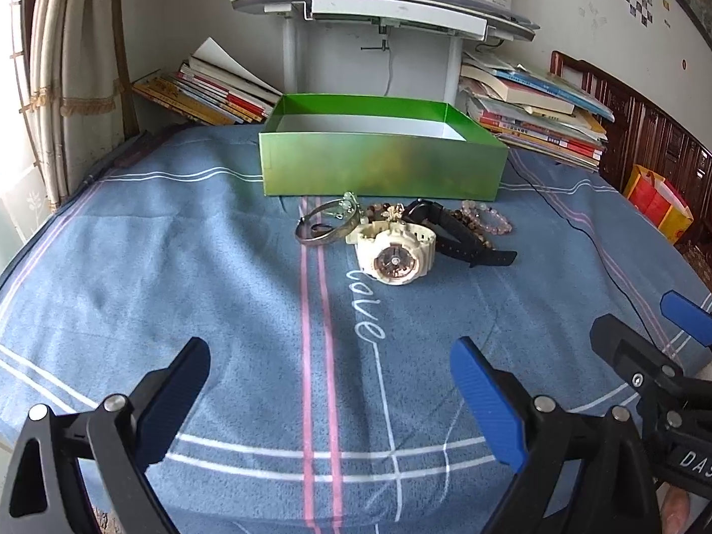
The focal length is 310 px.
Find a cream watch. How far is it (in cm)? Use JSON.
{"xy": [394, 252], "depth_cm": 21.8}
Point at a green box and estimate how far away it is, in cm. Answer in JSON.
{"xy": [318, 143], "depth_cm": 29.1}
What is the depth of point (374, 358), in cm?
18.3
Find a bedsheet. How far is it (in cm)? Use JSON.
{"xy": [329, 441], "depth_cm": 14.2}
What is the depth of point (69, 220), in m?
0.30
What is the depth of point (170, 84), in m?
0.47
